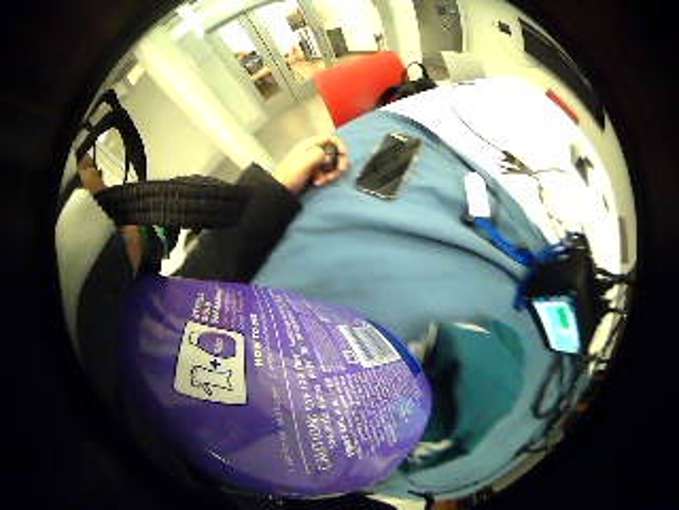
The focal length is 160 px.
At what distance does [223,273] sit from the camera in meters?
0.198

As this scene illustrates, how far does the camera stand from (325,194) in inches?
9.70

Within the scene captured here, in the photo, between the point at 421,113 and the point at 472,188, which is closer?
the point at 472,188

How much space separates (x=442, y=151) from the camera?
0.775 feet

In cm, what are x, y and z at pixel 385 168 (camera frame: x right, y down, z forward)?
(6.4, -12.2, 23.5)

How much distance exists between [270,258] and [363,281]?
0.154 m

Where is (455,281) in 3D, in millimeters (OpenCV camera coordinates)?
(138, 45, 173)

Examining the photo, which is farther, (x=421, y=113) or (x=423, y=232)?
(x=421, y=113)

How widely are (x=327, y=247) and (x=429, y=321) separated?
0.165 m

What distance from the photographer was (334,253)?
0.221 m

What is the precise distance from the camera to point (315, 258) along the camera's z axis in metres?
0.226

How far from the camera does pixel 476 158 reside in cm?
20.2

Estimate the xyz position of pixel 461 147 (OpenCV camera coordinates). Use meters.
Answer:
(0.211, -0.178, 0.217)

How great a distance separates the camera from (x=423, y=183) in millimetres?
218

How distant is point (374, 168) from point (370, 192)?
0.151 feet

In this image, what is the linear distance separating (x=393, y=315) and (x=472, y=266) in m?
0.121

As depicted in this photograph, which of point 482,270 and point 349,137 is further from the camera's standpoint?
point 349,137

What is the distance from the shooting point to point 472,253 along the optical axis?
0.177 meters

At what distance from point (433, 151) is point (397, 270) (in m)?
0.227

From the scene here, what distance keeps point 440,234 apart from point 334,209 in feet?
0.477

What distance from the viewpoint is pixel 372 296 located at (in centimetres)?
19.3
